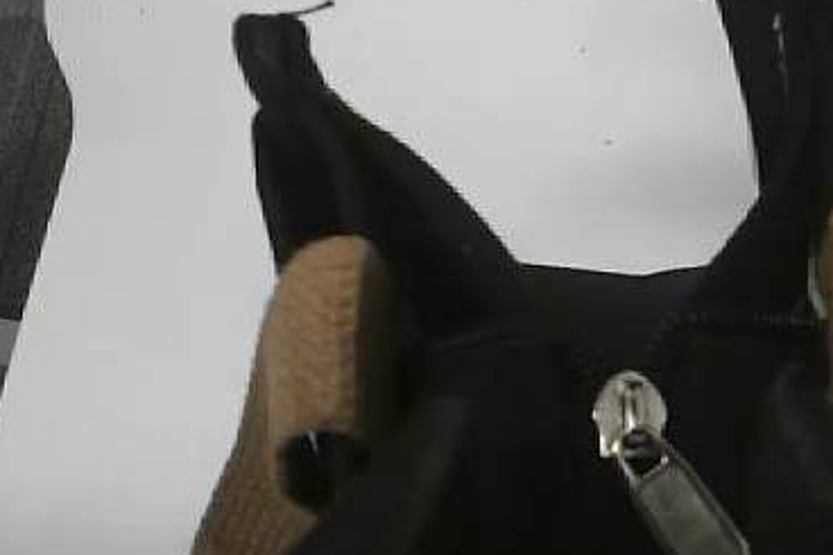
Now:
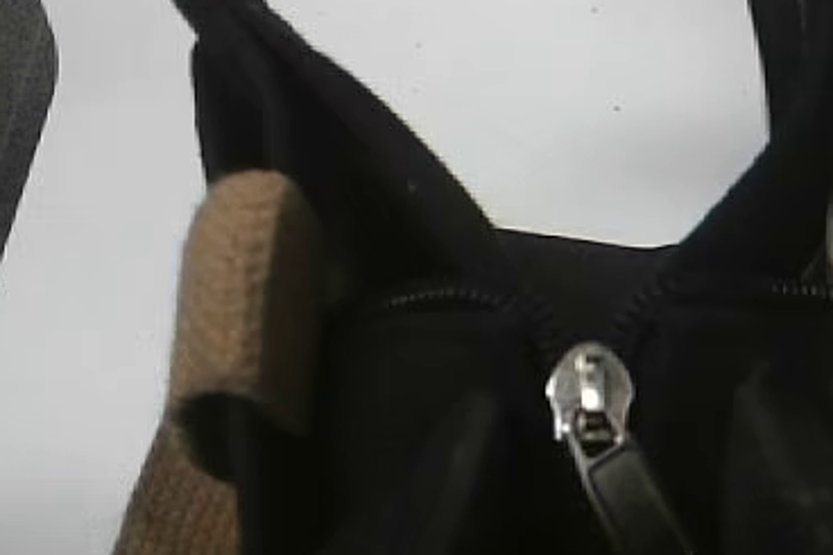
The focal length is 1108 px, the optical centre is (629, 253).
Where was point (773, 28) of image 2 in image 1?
[757, 100]
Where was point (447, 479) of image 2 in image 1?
on the gripper
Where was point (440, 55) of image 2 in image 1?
[438, 97]
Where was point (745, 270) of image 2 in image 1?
[740, 307]
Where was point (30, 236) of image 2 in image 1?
[53, 280]
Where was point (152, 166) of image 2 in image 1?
[168, 210]
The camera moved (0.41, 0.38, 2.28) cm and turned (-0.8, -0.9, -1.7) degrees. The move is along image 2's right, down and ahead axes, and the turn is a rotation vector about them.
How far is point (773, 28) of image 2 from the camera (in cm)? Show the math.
Match in image 1: (757, 100)
Lens distortion: small
With the camera's turn undone = (757, 100) rotated by (0.8, 0.9, 1.7) degrees = (780, 88)
Shift in y = 88 - 28 = 60 px
Pixels from centre = 88 - 253 = -165 px
Depth = (focal length * move down - pixels from centre * move ahead) / shift = (1108 * 0.38 - (-165) * 2.28) / 60 = (421.04 - (-376.2)) / 60 = 797.24 / 60 = 13.3 cm
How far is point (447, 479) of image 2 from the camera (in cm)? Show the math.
Match in image 1: it moves with the camera, so can't triangulate
Depth ≈ 9.6 cm
